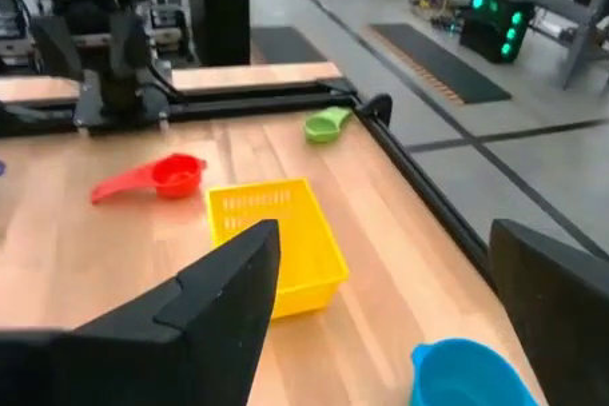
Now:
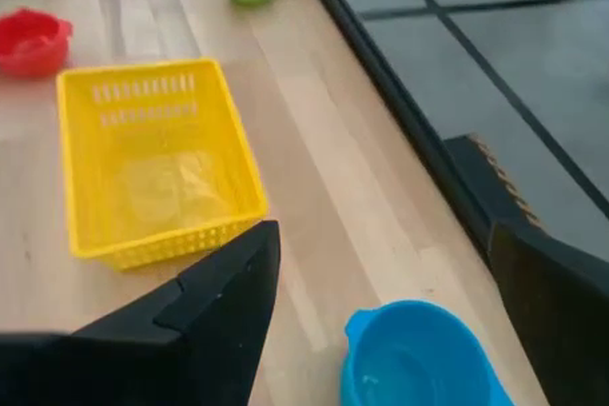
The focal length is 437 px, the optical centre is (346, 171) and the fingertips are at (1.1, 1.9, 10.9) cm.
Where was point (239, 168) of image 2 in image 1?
[326, 250]
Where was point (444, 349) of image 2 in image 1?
[487, 380]
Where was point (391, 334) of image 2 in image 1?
[446, 371]
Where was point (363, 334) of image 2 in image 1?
[423, 363]
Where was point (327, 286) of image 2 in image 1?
[394, 340]
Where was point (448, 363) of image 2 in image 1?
[492, 393]
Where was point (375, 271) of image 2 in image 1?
[429, 328]
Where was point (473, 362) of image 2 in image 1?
[510, 387]
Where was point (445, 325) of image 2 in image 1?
[486, 358]
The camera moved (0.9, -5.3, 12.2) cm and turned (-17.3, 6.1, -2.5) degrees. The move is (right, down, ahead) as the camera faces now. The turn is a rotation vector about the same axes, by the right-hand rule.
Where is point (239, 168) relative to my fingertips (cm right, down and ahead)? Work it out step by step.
Same point in image 1: (326, 250)
Lens distortion: small
With the camera's turn undone = (326, 250) rotated by (17.3, -6.1, 2.5) degrees = (278, 115)
Shift in y = 115 - 168 = -53 px
Pixels from centre = 115 - 171 = -56 px
Depth = (focal length * move down - pixels from centre * move ahead) / shift = (437 * (-5.3) - (-56) * 12.2) / (-53) = (-2316.1 - (-683.2)) / (-53) = -1632.9 / (-53) = 30.8 cm
Right of the camera = (x - centre x) * depth / focal length = (239 - 346) * 30.8 / 437 = -7.5 cm
Down from the camera = (y - centre y) * depth / focal length = (168 - 171) * 30.8 / 437 = -0.2 cm
Offset = (right, down, depth) - fingertips = (-7.5, -0.2, 30.8) - (1.1, 1.9, 10.9) = (-8.6, -2.1, 19.9) cm
Is that point where the fingertips would close? no
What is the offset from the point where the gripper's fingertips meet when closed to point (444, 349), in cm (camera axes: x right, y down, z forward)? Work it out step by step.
Same point in image 1: (487, 380)
Lens distortion: small
With the camera's turn undone = (487, 380) rotated by (17.3, -6.1, 2.5) degrees = (421, 235)
Shift in y = 235 - 349 = -114 px
Pixels from centre = 235 - 171 = 64 px
Depth = (focal length * move down - pixels from centre * move ahead) / shift = (437 * (-5.3) - 64 * 12.2) / (-114) = (-2316.1 - 780.8) / (-114) = -3096.9 / (-114) = 27.2 cm
Right of the camera = (x - centre x) * depth / focal length = (444 - 346) * 27.2 / 437 = 6.1 cm
Down from the camera = (y - centre y) * depth / focal length = (349 - 171) * 27.2 / 437 = 11.1 cm
Offset = (right, down, depth) - fingertips = (6.1, 11.1, 27.2) - (1.1, 1.9, 10.9) = (5.0, 9.2, 16.3) cm
Is that point where the fingertips would close? no
